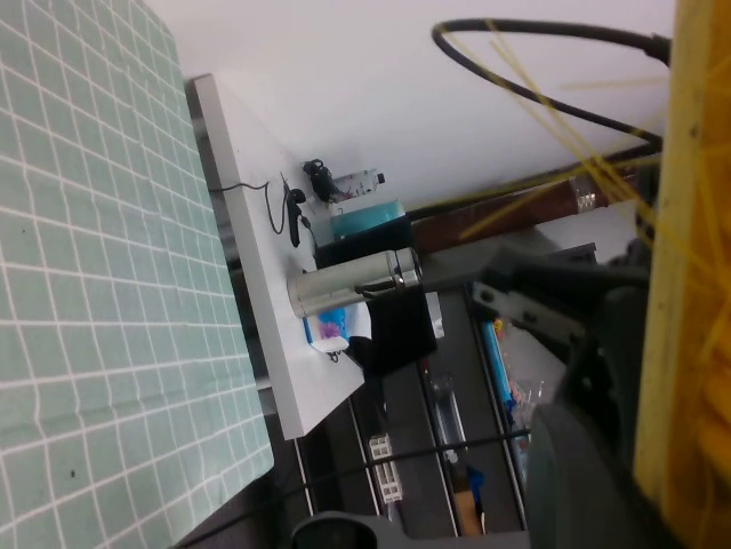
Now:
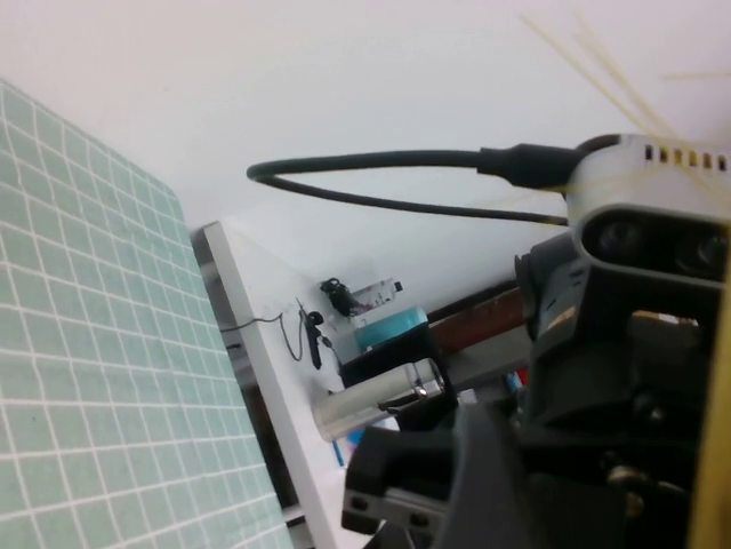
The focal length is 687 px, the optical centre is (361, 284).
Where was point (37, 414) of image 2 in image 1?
[27, 227]
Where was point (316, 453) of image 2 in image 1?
[288, 325]
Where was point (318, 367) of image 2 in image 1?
[295, 245]
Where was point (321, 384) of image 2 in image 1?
[297, 262]
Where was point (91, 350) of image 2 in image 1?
[83, 175]
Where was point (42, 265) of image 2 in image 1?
[37, 75]
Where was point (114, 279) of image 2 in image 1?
[108, 108]
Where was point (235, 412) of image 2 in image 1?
[217, 270]
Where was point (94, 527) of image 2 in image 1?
[78, 351]
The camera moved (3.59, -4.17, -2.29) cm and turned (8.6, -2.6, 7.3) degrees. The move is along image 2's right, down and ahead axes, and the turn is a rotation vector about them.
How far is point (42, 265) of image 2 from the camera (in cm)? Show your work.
Match in image 1: (37, 75)
Lens distortion: small
Corrected for the turn = (37, 75) rotated by (-8.6, 2.6, -7.3) degrees = (67, 225)
Shift in y = 225 - 265 = -40 px
Pixels from centre = 225 - 284 = -59 px
Depth = (focal length * move down - pixels from centre * move ahead) / shift = (687 * (-4.17) - (-59) * (-2.29)) / (-40) = (-2864.79 - 135.11) / (-40) = -2999.9 / (-40) = 75.0 cm
